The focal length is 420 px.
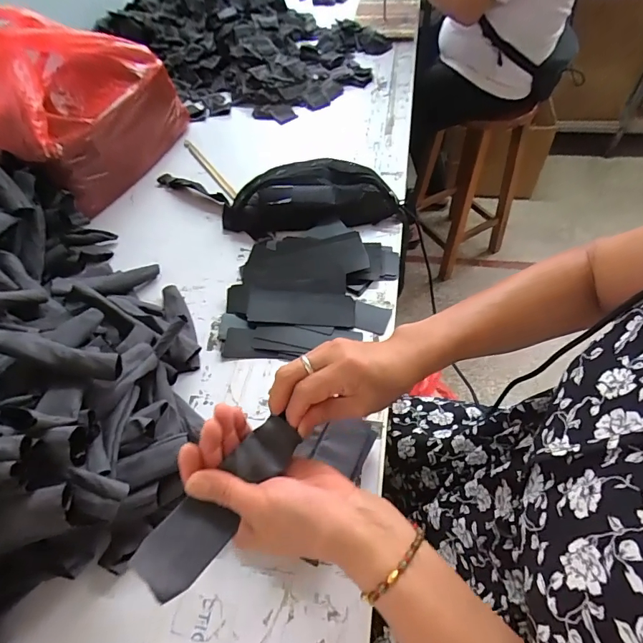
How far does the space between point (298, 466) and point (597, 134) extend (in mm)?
2137

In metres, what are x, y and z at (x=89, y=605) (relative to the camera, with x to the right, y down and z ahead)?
(-0.233, 0.285, 0.420)

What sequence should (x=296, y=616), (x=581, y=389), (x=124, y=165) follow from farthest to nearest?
(x=124, y=165), (x=296, y=616), (x=581, y=389)

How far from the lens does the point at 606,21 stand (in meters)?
1.296

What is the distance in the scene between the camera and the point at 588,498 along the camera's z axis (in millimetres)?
237

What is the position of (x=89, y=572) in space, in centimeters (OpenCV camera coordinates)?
(-24.0, 26.0, 43.3)

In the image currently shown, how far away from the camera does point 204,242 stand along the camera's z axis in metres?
0.717

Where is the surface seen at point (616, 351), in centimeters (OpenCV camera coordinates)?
(19.6, 2.0, 27.9)

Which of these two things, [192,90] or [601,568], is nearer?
[601,568]

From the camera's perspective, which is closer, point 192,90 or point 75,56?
point 75,56

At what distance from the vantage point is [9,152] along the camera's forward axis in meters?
0.666

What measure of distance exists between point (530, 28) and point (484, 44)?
0.107m

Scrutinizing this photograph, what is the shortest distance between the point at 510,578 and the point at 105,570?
1.283 feet

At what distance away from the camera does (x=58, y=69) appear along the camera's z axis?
0.746m

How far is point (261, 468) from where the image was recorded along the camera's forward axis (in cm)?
32.4

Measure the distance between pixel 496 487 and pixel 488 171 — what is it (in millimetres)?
1354

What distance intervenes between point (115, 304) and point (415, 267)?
1.268m

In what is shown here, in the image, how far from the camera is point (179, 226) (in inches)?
29.76

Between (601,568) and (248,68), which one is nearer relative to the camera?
(601,568)

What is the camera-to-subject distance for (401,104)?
0.958 metres

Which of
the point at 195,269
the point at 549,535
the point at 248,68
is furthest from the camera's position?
the point at 248,68

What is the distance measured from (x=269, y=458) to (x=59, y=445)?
0.191 meters

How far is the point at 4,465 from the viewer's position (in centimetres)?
33.5
